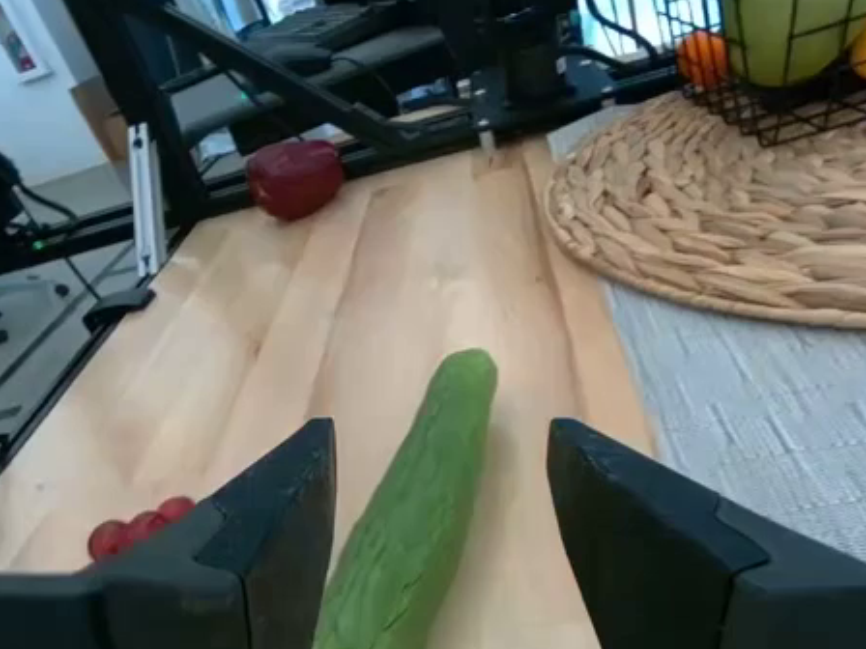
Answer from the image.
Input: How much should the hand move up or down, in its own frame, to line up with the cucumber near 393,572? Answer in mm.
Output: Shift 83 mm down.
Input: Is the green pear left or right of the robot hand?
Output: Right, I think.
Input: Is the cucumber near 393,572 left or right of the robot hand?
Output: That's left.
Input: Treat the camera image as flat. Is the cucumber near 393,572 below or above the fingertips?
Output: The cucumber near 393,572 appears below the fingertips in the camera image.
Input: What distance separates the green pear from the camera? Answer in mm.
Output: Depth: 346 mm.
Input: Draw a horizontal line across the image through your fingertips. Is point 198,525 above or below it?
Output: In the image, point 198,525 is below the fingertips.
